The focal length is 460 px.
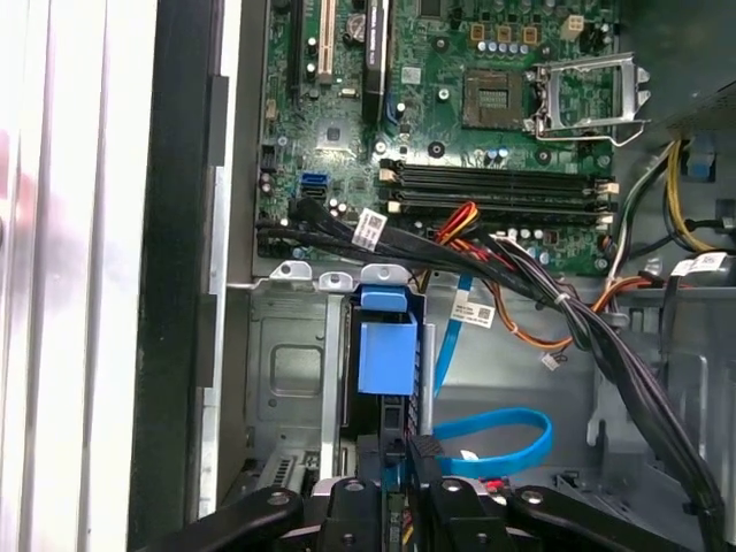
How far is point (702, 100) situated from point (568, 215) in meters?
0.091

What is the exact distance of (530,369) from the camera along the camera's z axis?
32.8 centimetres

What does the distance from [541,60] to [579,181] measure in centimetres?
9.0

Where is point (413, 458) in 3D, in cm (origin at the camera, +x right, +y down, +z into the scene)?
(1.5, 5.5, 14.1)

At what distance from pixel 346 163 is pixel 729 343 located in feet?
0.773

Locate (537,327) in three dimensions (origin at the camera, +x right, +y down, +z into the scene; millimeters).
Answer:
(122, 33, 323)

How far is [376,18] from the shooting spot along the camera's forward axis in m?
0.244

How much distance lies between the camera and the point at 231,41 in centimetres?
16.0

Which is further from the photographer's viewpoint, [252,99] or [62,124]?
[62,124]

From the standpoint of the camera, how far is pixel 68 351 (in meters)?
0.321

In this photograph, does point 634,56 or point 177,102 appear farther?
point 634,56

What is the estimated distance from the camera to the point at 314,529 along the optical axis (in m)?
0.101

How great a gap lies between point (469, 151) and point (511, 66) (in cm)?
6.7

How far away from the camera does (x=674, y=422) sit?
0.212 metres

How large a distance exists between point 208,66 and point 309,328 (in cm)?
19.9

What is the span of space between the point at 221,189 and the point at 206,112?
26 millimetres

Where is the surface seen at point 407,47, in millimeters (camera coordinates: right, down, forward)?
(30, -162, 316)

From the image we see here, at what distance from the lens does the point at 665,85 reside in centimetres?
27.8

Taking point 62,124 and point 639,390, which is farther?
point 62,124

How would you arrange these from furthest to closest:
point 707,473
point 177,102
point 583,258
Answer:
point 583,258
point 707,473
point 177,102

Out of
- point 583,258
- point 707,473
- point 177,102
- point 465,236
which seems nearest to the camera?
point 177,102

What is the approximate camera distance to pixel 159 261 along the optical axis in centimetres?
15.0

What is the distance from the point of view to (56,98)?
324 millimetres
